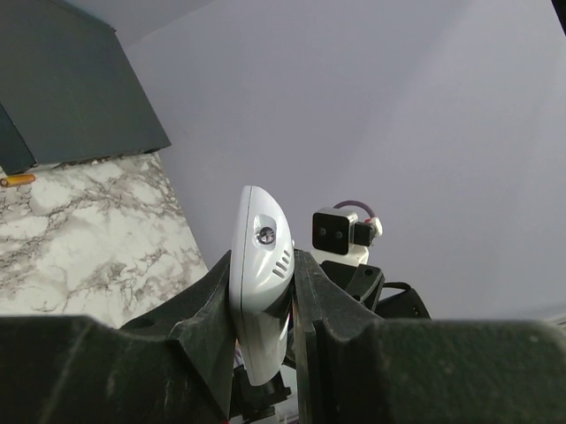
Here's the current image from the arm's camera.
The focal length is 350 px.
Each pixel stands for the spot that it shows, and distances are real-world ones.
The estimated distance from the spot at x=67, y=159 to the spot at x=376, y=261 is 66.3 centimeters.
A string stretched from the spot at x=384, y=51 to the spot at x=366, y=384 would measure 87.8 centimeters.
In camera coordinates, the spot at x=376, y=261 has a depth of 83.7 centimeters.
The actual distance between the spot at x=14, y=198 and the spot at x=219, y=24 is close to 63.6 centimeters.
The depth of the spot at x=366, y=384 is 4.2 centimeters.
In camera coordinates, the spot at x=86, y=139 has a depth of 51.0 centimeters.
